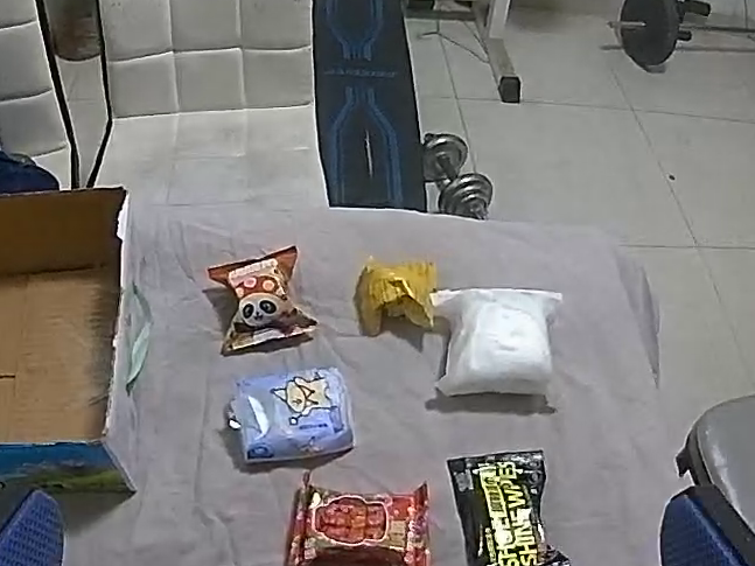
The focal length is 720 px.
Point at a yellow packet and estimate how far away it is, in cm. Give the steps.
Position in the image: (395, 291)
Edge pixels: (355, 296), (433, 299)
Span in the image = √((433 - 355)² + (299 - 296)²) = 78 px
Actual span ≈ 7.3 cm
Depth = focal length × actual span / span in the image = 720 × 7.3 / 78 = 67.4 cm
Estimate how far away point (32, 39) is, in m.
1.075
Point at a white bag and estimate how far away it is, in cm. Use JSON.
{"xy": [498, 357], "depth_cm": 61.5}
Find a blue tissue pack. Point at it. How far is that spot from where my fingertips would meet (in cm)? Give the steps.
Where the fingertips would meet: at (369, 480), depth ≈ 12.9 cm
Blue tissue pack: at (293, 414), depth ≈ 58.4 cm
Forward = object depth - fingertip depth = 58.4 - 12.9 = 45.5 cm
Right of the fingertips ≈ -5.9 cm
Down from the fingertips ≈ 7.2 cm
Straight-line distance = √(forward² + right² + down²) = √(45.5² + (-5.9)² + 7.2²) = 46.4 cm
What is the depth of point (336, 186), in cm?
157.3
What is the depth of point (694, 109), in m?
2.224
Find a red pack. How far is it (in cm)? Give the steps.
Position in the image: (359, 528)
Edge pixels: (289, 532), (428, 532)
Span in the image = 428 - 289 = 139 px
Actual span ≈ 10.7 cm
Depth = focal length × actual span / span in the image = 720 × 10.7 / 139 = 55.4 cm
